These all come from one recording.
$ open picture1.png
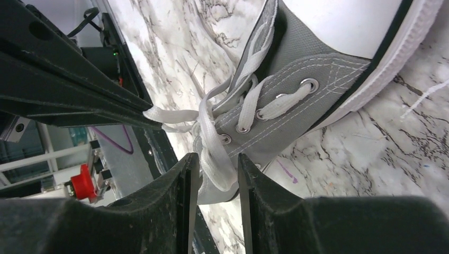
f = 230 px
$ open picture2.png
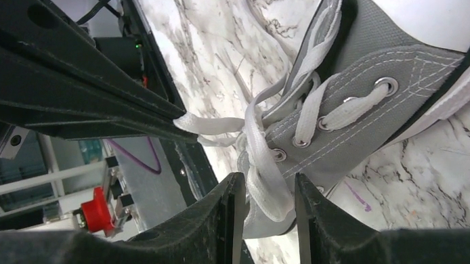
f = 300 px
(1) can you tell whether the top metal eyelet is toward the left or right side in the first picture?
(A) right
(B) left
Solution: A
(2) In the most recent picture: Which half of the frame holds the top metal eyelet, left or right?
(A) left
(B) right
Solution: B
